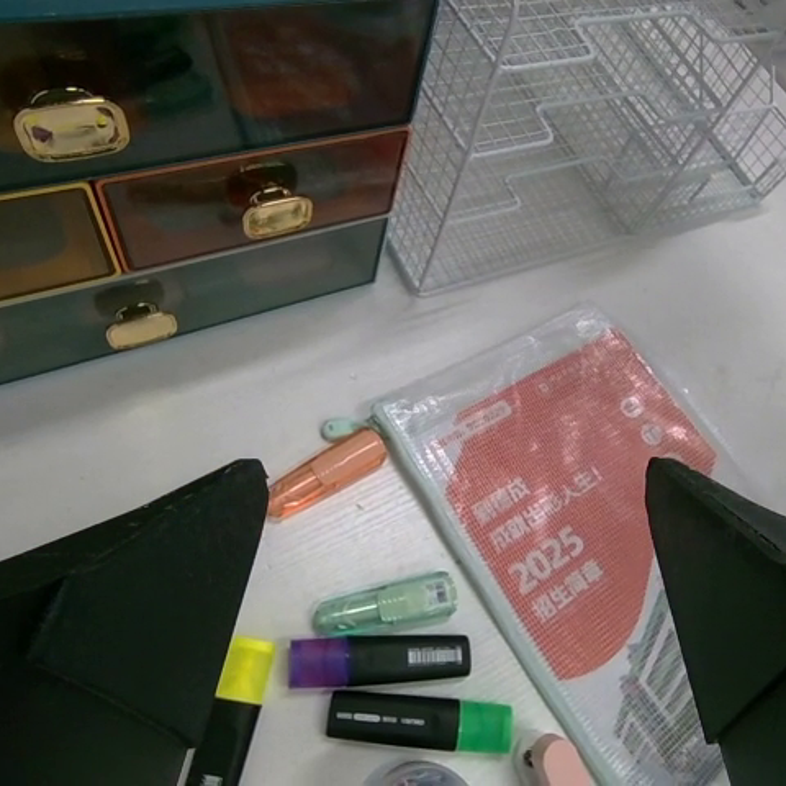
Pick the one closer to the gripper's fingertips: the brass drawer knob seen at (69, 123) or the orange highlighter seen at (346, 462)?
the brass drawer knob
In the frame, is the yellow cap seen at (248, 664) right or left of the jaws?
left
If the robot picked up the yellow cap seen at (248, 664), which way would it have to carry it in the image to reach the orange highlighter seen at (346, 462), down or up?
up
